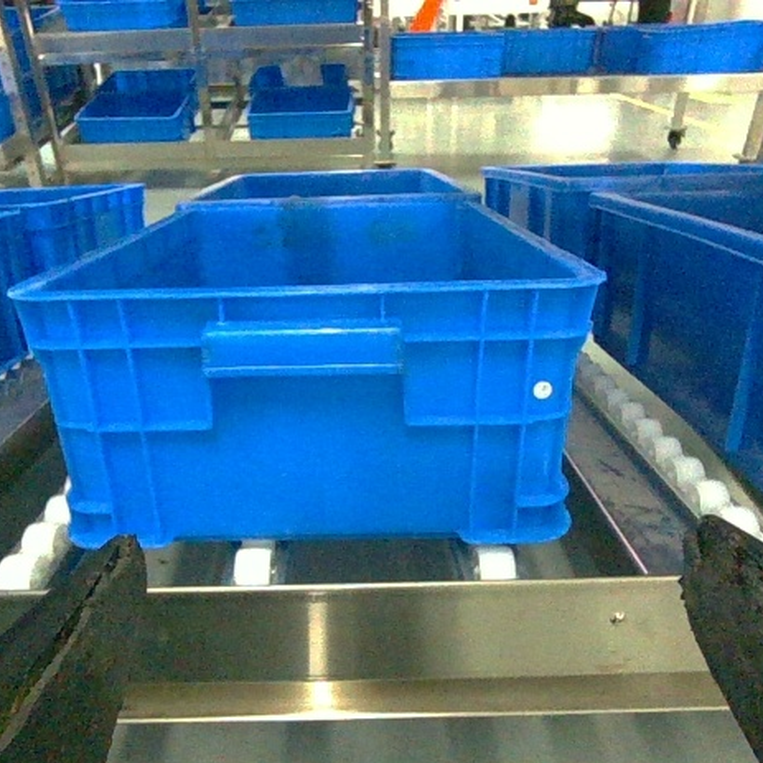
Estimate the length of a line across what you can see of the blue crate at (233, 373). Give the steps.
Physical span ≈ 28.7 cm
Edges: (47, 375), (573, 370)
Apparent span = √((573 − 47)² + (375 − 370)²) = 526 px
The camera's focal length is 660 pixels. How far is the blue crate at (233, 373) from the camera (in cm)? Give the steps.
Distance from the camera = focal length × physical span / apparent span = 660 × 28.7 / 526 = 36.0 cm
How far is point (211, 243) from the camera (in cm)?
73.9
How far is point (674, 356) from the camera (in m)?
0.58
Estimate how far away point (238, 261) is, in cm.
74.7
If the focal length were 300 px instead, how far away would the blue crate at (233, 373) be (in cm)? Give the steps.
Distance from the camera = focal length × physical span / apparent span = 300 × 28.7 / 526 = 16.4 cm
